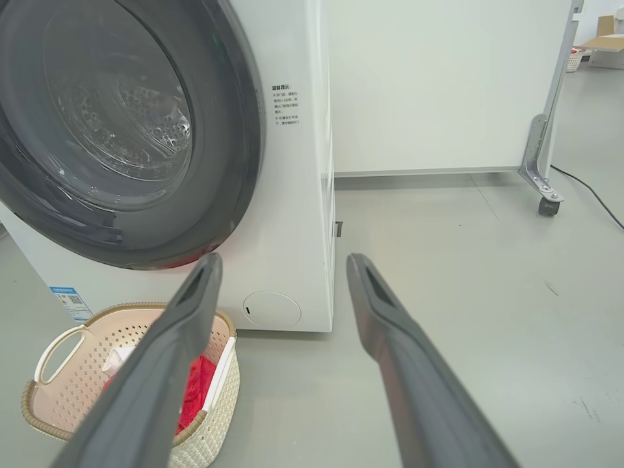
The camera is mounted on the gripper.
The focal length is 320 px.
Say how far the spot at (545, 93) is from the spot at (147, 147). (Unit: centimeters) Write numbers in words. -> Ninety-five centimetres
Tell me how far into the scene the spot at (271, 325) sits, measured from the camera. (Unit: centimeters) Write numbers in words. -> Fifty-eight centimetres
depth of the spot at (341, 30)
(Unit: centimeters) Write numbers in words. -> Eighty centimetres
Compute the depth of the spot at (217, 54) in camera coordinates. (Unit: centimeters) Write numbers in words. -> Thirty centimetres
